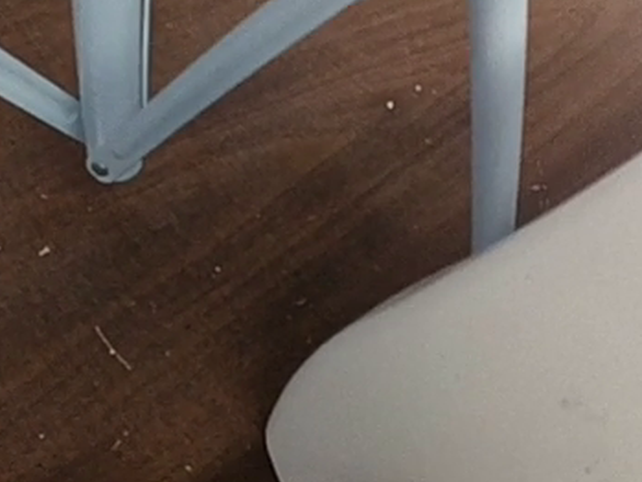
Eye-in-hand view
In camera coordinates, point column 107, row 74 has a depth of 6.3 inches.
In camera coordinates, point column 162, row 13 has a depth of 11.1 inches.
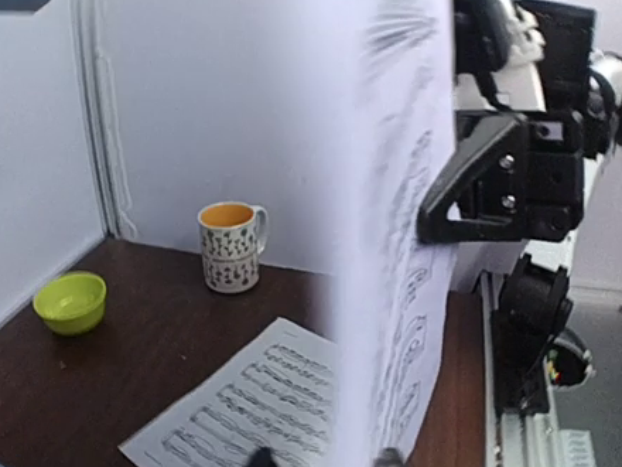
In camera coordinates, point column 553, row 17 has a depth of 9.8 inches.
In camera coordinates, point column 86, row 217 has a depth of 34.0 inches.
